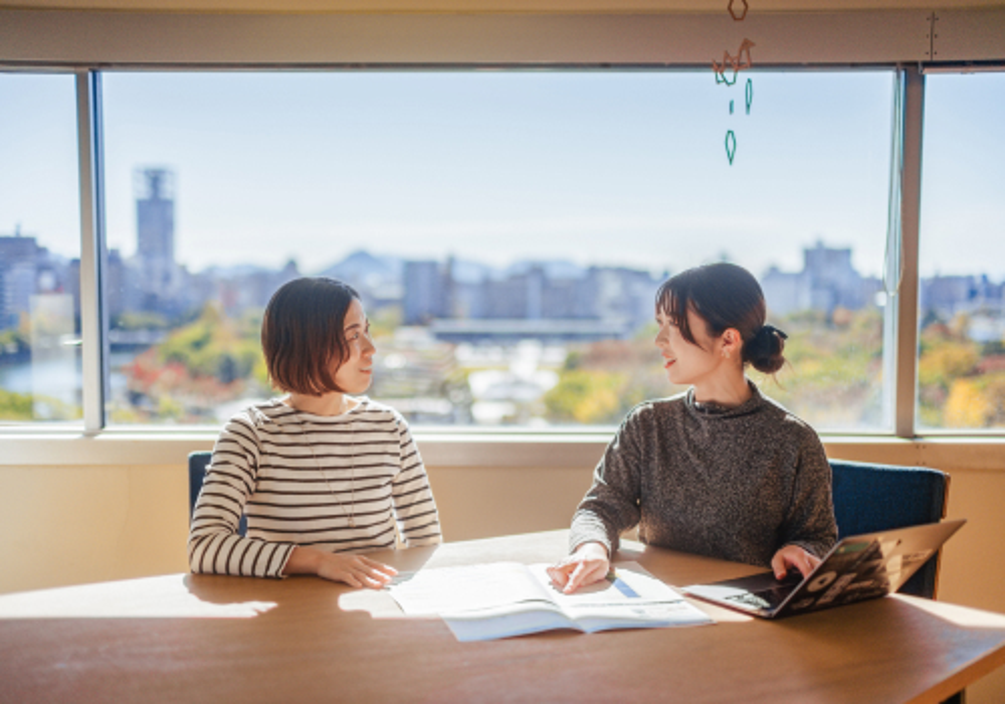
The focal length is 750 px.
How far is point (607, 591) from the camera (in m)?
1.314
